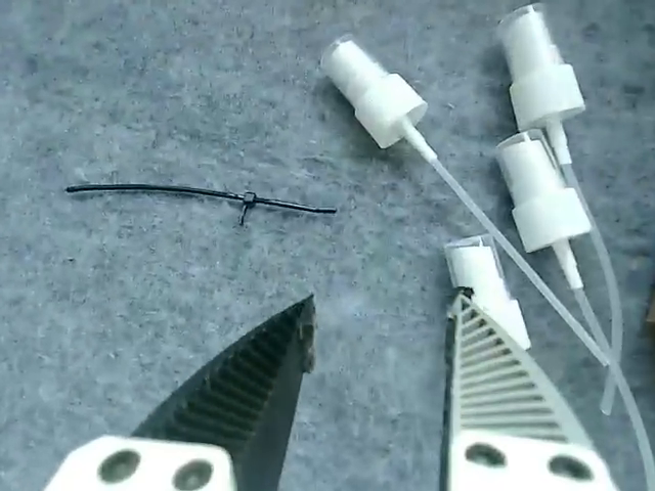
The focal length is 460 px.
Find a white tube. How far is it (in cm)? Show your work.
Pixel: (415, 138)
Edges: (403, 124), (607, 360)
Apparent size = sqrt((607 - 403)^2 + (360 - 124)^2) = 312 px
Actual size ≈ 10.8 cm
Distance = focal length * actual size / apparent size = 460 * 10.8 / 312 = 15.9 cm
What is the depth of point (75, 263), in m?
0.19
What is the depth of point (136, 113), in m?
0.19
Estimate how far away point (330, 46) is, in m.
0.17
